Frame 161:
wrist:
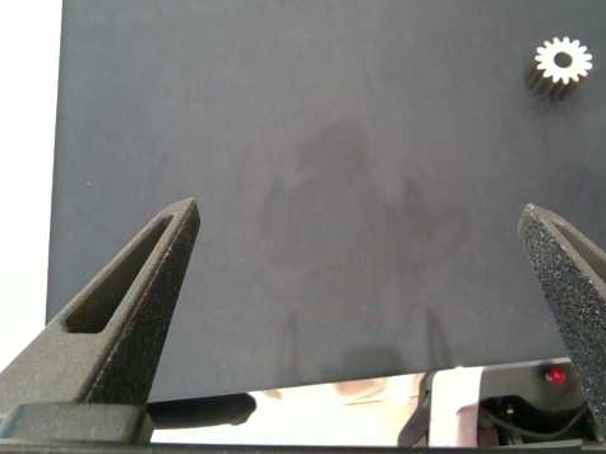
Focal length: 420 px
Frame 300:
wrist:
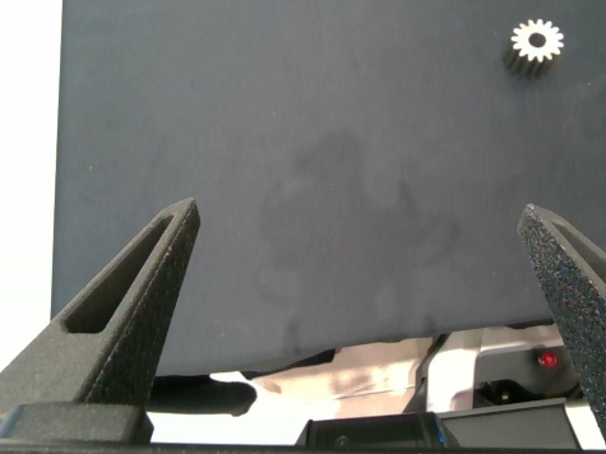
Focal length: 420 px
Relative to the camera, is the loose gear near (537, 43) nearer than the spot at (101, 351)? No
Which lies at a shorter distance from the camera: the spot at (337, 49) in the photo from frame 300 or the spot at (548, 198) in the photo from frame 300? In the comparison between the spot at (337, 49) in the photo from frame 300 and the spot at (548, 198) in the photo from frame 300, the closer to the camera is the spot at (548, 198) in the photo from frame 300.
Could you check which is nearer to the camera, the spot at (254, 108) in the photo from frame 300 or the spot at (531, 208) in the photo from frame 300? Looking at the spot at (254, 108) in the photo from frame 300 and the spot at (531, 208) in the photo from frame 300, what sits nearer the lens is the spot at (531, 208) in the photo from frame 300.
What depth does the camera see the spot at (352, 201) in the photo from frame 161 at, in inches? As far as I can tell, the spot at (352, 201) in the photo from frame 161 is 13 inches from the camera.
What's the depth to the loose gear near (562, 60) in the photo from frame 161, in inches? The loose gear near (562, 60) in the photo from frame 161 is at a depth of 13 inches.
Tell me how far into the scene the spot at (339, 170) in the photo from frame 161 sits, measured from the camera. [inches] Measured from the camera, the spot at (339, 170) in the photo from frame 161 is 14 inches away.
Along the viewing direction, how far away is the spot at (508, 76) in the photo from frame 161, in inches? From where the picture was taken, the spot at (508, 76) in the photo from frame 161 is about 14 inches away.
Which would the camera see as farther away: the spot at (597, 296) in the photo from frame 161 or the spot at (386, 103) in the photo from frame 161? When the spot at (597, 296) in the photo from frame 161 and the spot at (386, 103) in the photo from frame 161 are compared by camera distance, the farther is the spot at (386, 103) in the photo from frame 161.
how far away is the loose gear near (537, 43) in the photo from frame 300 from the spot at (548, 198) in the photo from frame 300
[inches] The 3D distance between the spot at (548, 198) in the photo from frame 300 and the loose gear near (537, 43) in the photo from frame 300 comes to 5 inches.
